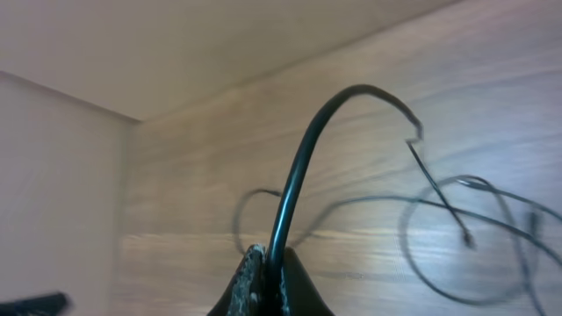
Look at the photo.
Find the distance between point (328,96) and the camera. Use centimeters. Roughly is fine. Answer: 59 centimeters
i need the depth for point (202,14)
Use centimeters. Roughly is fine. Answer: 52 centimeters
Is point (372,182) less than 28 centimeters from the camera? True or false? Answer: false
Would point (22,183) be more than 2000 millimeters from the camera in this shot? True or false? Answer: false
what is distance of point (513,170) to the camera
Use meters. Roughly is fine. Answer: 0.40 meters
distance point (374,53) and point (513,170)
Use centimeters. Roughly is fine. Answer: 31 centimeters
